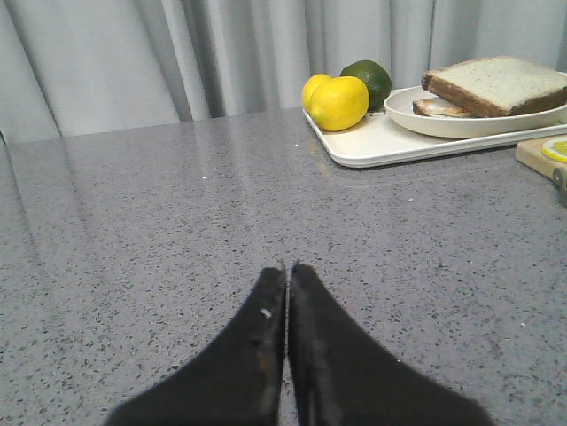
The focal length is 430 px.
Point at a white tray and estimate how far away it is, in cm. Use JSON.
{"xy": [376, 142], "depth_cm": 48.4}
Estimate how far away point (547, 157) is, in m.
0.350
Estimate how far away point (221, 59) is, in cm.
67.4
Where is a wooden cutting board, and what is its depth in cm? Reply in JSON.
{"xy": [528, 150], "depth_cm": 37.5}
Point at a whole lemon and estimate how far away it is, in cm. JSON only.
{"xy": [339, 101], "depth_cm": 50.8}
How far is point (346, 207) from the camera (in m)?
0.347
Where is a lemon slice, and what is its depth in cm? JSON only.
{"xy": [554, 148], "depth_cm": 35.3}
